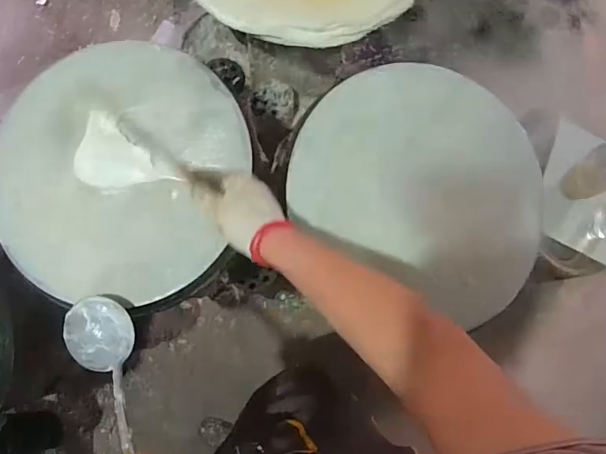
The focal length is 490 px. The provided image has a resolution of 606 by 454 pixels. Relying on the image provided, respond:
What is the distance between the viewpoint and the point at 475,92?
2.287 feet

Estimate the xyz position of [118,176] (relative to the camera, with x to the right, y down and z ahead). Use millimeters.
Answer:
(-245, -65, 611)

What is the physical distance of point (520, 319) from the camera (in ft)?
4.712

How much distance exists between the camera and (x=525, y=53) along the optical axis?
5.349ft

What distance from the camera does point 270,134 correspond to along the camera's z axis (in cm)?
101.3

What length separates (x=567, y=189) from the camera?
104.8 cm

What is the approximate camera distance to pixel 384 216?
650 millimetres

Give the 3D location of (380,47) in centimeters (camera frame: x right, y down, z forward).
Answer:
(29.6, -63.8, 166.5)

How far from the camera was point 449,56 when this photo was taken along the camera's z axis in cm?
166.9

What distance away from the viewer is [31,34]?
61.77 inches

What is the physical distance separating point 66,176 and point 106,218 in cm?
8.5

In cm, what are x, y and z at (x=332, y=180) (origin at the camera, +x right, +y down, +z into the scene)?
(4.0, -6.2, 65.8)

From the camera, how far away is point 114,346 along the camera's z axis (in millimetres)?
583
